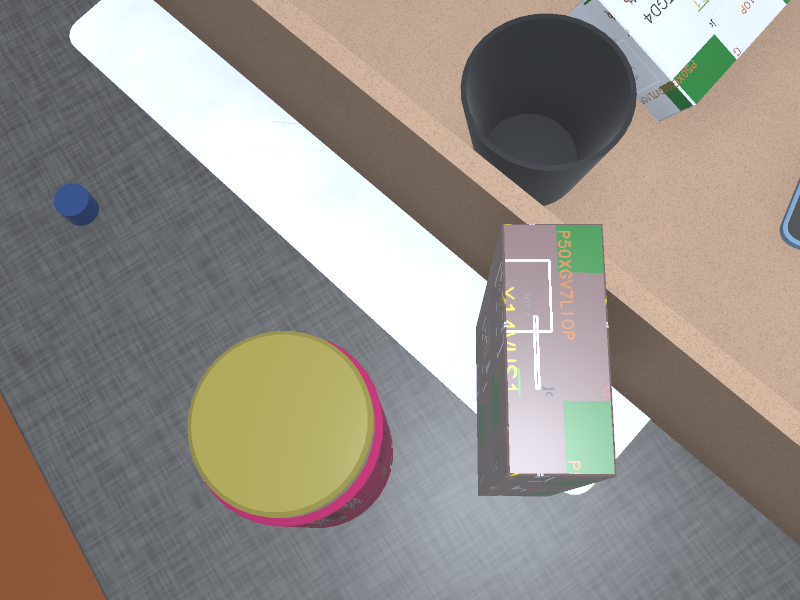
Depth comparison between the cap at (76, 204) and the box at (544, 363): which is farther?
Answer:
the cap
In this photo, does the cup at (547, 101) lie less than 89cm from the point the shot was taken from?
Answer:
yes
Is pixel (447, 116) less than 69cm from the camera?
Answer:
yes
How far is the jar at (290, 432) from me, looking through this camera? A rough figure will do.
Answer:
34cm
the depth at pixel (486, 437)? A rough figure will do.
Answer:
40cm
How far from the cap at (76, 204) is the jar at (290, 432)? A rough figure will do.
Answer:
25cm
